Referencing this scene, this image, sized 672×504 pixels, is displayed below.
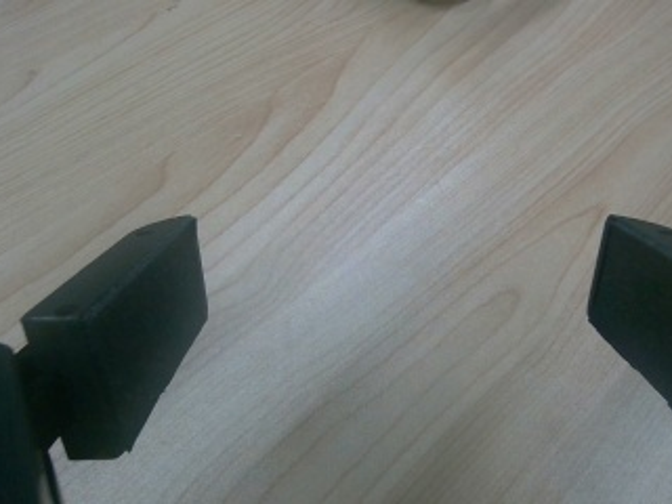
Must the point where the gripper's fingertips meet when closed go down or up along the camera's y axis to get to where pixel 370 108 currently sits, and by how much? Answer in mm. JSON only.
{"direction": "up", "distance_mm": 57}

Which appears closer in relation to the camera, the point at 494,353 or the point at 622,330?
the point at 622,330

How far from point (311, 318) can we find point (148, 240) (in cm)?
6.5

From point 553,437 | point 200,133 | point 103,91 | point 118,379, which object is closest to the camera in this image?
point 118,379

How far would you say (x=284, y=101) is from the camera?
20.0cm

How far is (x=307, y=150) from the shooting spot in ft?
0.60

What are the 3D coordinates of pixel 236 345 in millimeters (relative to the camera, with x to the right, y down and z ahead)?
(-30, 28, 140)

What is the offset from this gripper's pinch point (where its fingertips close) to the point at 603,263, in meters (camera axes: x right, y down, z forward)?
(0.041, 0.007, -0.020)

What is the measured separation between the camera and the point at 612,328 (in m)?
0.09

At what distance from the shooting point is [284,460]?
121mm

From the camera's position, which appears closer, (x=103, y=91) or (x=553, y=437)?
(x=553, y=437)

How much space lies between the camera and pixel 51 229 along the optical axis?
17.1 centimetres

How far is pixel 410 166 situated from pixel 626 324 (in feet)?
0.35

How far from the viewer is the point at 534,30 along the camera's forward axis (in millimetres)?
216

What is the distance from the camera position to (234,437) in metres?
0.13

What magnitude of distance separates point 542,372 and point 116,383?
0.359ft

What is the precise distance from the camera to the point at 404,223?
0.16 m

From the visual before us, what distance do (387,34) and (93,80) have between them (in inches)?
5.51

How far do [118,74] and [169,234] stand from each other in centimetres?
16.6

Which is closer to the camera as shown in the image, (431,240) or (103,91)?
(431,240)

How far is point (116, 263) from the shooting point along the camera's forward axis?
81 mm

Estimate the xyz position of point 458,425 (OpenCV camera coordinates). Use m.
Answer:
(0.034, 0.047, 0.122)

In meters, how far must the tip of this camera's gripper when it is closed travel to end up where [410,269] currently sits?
0.04

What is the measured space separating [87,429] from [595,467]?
11.6 centimetres

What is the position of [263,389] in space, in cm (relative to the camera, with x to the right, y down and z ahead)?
(-2.0, 3.9, 13.2)

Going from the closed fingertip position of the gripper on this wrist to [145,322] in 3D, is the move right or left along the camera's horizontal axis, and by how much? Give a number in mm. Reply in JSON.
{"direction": "left", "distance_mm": 44}

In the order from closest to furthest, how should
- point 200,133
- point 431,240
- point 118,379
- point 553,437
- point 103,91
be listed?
1. point 118,379
2. point 553,437
3. point 431,240
4. point 200,133
5. point 103,91
